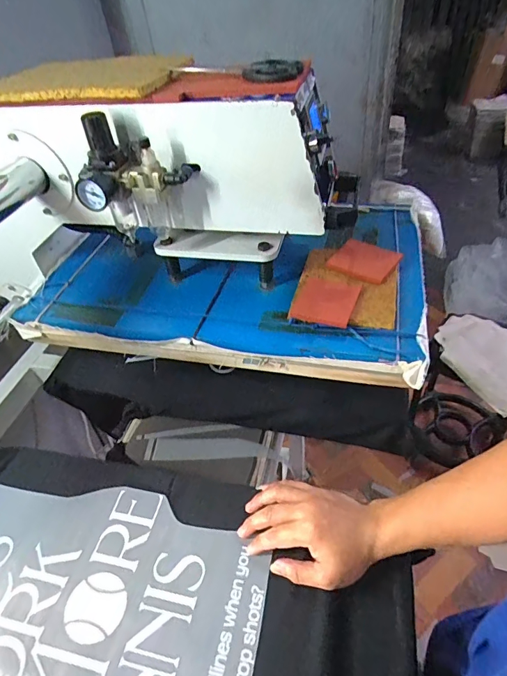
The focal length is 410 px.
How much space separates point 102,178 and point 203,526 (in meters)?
0.439

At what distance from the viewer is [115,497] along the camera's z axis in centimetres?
52.6

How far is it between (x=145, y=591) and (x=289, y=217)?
0.471m

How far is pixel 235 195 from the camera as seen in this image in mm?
533

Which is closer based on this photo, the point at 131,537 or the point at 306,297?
the point at 131,537

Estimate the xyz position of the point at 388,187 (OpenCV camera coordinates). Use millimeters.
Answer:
(470, -525, 1427)

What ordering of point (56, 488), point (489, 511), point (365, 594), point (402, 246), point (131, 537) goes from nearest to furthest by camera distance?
point (489, 511) → point (365, 594) → point (131, 537) → point (56, 488) → point (402, 246)

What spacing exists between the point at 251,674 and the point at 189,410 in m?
0.398

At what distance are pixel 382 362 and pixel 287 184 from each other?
0.247 metres

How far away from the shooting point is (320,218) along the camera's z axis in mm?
524

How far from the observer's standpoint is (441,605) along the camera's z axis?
1.191 m

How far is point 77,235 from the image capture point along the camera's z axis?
0.749m

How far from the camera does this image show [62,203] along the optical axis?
0.609 metres

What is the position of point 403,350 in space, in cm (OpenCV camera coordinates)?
(18.5, 1.6, 50.5)

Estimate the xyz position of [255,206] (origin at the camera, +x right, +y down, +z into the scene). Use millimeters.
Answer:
(2, -172, 537)

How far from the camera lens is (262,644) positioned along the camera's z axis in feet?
1.334

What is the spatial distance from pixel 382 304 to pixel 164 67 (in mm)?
426

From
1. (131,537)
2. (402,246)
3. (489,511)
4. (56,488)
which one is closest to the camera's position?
(489,511)

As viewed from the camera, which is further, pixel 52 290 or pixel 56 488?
pixel 52 290

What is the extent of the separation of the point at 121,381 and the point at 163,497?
0.853 feet

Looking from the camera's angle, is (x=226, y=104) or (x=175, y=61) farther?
(x=175, y=61)

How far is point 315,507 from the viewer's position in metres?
0.446

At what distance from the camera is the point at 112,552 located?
0.480 metres
